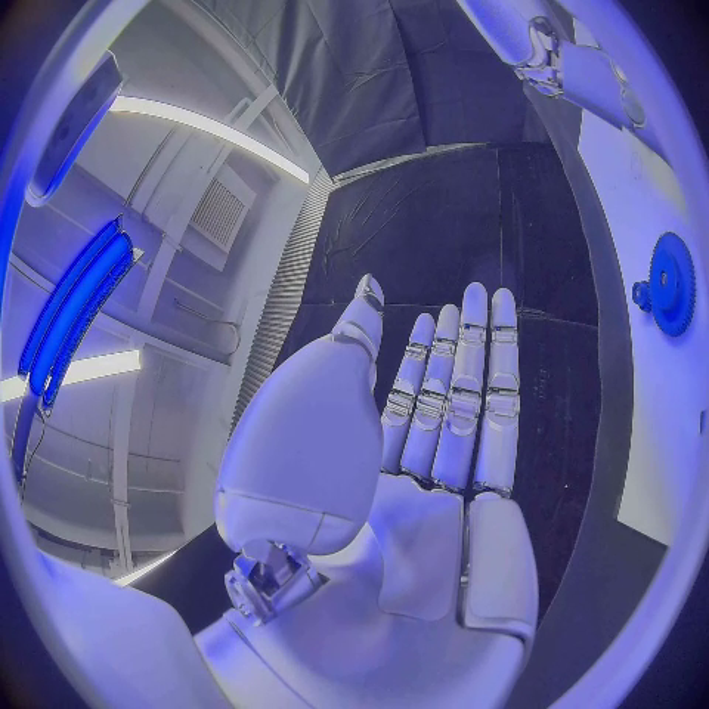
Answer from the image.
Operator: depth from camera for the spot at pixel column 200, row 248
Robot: 1628 mm.
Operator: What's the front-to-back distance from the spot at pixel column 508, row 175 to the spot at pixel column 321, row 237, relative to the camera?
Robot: 626 mm.
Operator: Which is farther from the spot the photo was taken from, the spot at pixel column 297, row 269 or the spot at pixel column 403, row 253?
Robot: The spot at pixel column 297, row 269.
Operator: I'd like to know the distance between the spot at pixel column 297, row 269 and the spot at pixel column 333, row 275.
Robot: 414 mm.
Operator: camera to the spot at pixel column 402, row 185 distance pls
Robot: 942 mm.
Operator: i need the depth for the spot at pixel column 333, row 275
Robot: 1085 mm.
